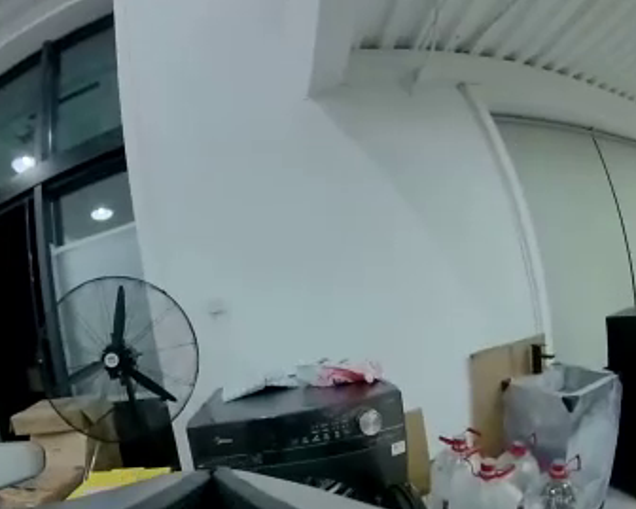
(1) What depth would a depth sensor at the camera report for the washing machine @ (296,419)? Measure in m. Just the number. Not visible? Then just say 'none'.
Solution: 0.64
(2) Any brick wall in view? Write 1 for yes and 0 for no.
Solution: 0
